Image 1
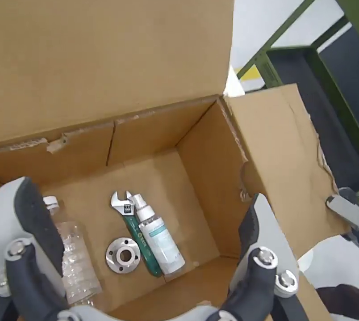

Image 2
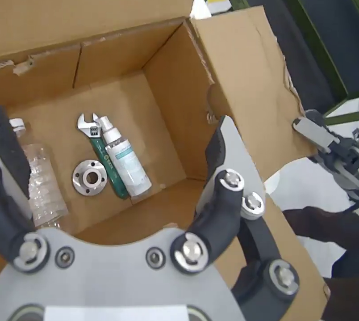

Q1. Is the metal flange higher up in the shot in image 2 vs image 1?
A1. yes

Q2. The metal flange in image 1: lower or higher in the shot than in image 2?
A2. lower

